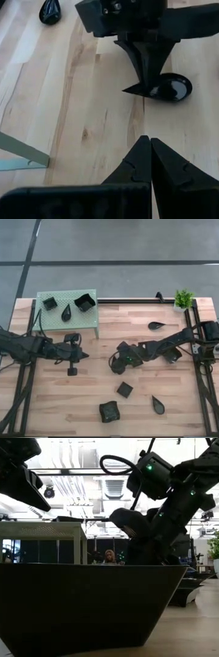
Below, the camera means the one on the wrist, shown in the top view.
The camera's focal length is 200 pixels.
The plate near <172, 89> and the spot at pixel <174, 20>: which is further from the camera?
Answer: the plate near <172, 89>
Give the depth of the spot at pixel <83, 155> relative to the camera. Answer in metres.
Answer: 0.268 metres
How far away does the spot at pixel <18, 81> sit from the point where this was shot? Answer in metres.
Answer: 0.375 metres
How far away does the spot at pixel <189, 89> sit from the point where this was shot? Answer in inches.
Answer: 10.4 inches
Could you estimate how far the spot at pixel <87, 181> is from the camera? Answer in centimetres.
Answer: 24.9 centimetres
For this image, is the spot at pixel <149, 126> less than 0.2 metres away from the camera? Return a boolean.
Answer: false
